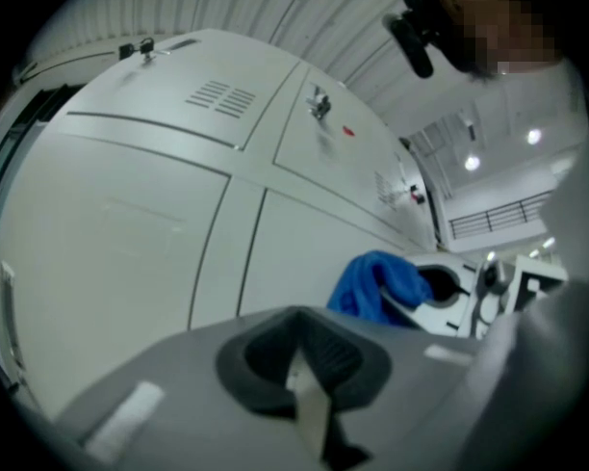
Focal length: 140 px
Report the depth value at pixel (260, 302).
10.1 centimetres
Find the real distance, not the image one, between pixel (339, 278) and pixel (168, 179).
17.2 centimetres
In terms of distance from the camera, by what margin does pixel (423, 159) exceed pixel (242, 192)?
278.1 centimetres
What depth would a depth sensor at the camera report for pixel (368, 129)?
28.5 centimetres
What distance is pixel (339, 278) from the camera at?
14.0 centimetres
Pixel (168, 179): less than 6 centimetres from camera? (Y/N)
N
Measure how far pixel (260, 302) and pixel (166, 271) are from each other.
6.9 centimetres
